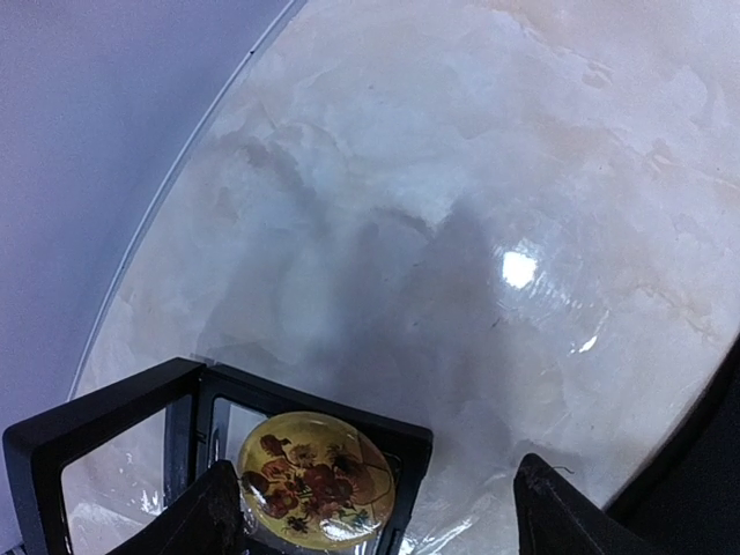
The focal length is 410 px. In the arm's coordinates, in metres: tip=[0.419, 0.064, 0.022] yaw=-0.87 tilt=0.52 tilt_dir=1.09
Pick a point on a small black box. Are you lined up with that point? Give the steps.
Small black box: pixel (104, 439)
Spot straight below the gripper: (376, 480)
Offset right in the image ~ -0.048 m
Offset up in the image ~ 0.018 m
Image right, in the arm's axes = (cos(yaw), sin(yaw)) = (cos(-0.87), sin(-0.87)) = (0.645, -0.764)
Image up, in the arm's axes = (-sin(yaw), cos(yaw)) = (0.764, 0.645)
Move = offset right * image right + offset up * image up = -0.048 * (0.645, -0.764) + 0.018 * (0.764, 0.645) = (-0.017, 0.048) m
Target = tip + move = (0.419, 0.064) + (-0.017, 0.048) = (0.402, 0.112) m
Distance to move = sqrt((-0.017)**2 + 0.048**2) = 0.051 m
Lined up (within 0.02 m)? 0.051 >= 0.02, so no
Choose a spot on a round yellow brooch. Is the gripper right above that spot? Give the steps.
Round yellow brooch: pixel (315, 480)
Spot straight below the gripper: (376, 480)
Offset right in the image ~ -0.016 m
Offset up in the image ~ -0.001 m
Image right, in the arm's axes = (cos(yaw), sin(yaw)) = (cos(-0.87), sin(-0.87)) = (0.645, -0.764)
Image up, in the arm's axes = (-sin(yaw), cos(yaw)) = (0.764, 0.645)
Move = offset right * image right + offset up * image up = -0.016 * (0.645, -0.764) + (-0.001) * (0.764, 0.645) = (-0.011, 0.012) m
Target = tip + move = (0.419, 0.064) + (-0.011, 0.012) = (0.408, 0.076) m
Distance to move = sqrt((-0.011)**2 + 0.012**2) = 0.016 m
Lined up (within 0.02 m)? 0.016 < 0.02, so yes
